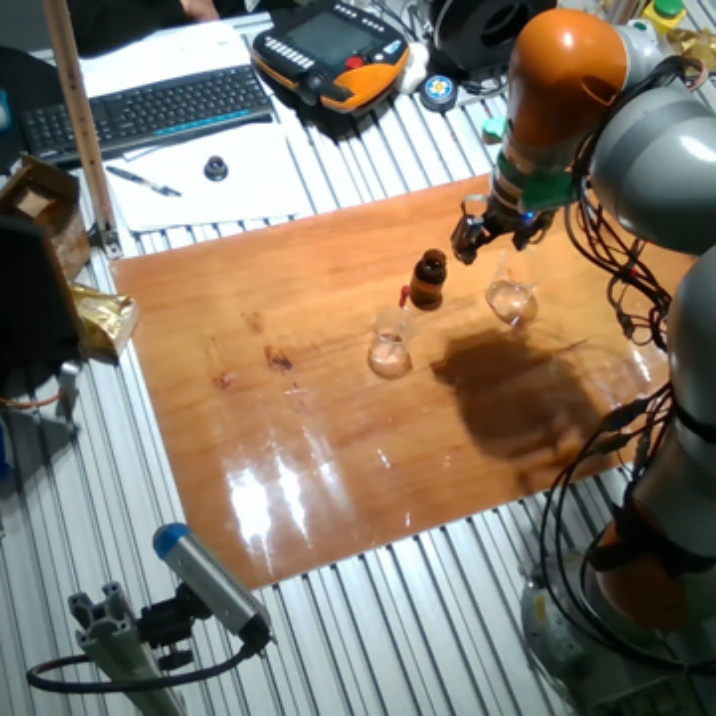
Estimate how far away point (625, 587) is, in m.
0.952
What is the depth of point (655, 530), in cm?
91.9
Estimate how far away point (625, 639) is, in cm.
99.3
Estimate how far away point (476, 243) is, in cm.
127.5
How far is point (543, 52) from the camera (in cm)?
95.6
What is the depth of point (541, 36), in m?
0.959
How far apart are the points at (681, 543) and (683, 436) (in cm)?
11.7
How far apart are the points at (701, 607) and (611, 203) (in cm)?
42.9
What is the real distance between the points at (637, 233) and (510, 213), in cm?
33.8
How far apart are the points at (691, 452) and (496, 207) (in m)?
0.477
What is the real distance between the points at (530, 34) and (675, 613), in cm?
63.4
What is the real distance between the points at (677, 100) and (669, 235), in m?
0.132
